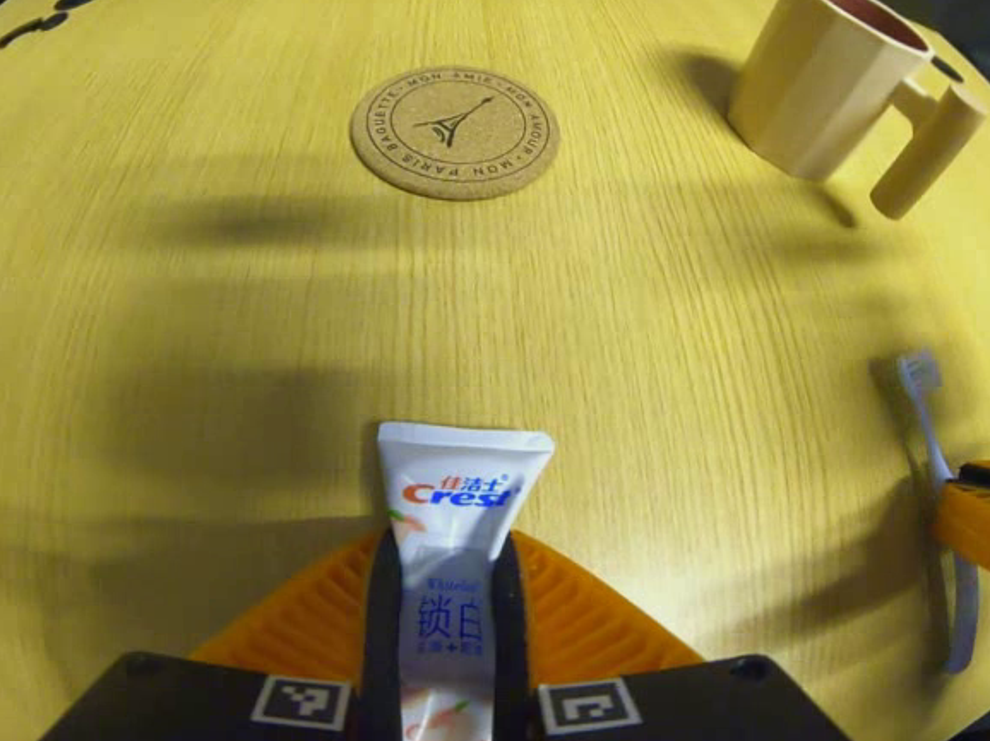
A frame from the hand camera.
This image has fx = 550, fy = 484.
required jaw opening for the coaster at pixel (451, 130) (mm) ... 90
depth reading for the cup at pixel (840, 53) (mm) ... 159
